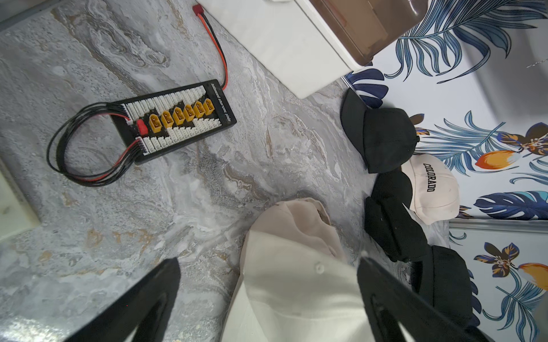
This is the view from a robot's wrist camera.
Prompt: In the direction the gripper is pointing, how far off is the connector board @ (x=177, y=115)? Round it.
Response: 18 cm ahead.

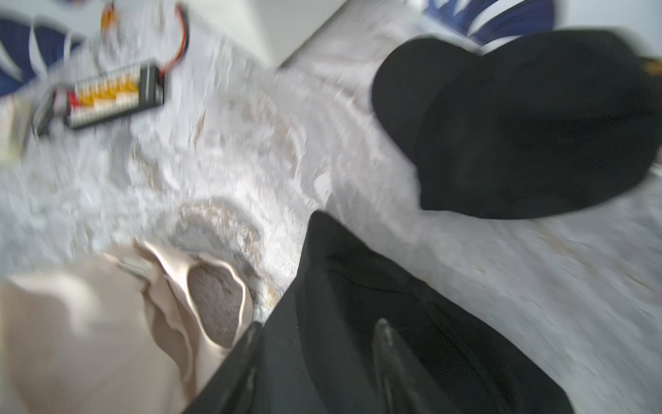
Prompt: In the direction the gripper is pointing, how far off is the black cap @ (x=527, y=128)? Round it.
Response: 11 cm ahead.

